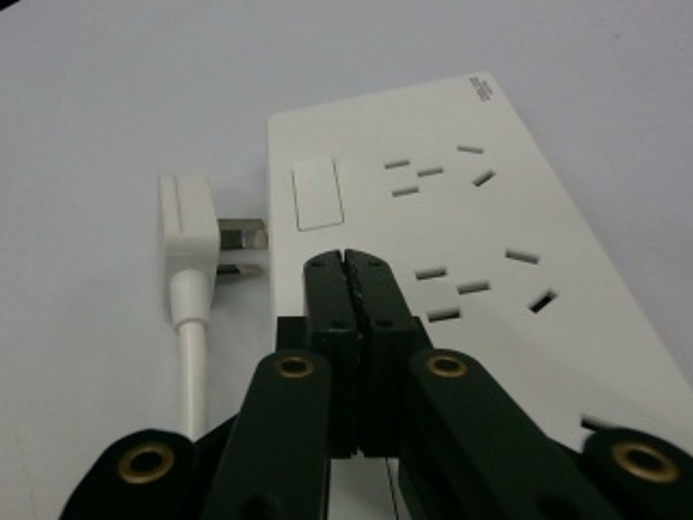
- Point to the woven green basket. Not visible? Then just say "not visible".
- not visible
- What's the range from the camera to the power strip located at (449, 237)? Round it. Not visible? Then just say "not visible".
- Its depth is about 13 cm.
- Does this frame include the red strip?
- no
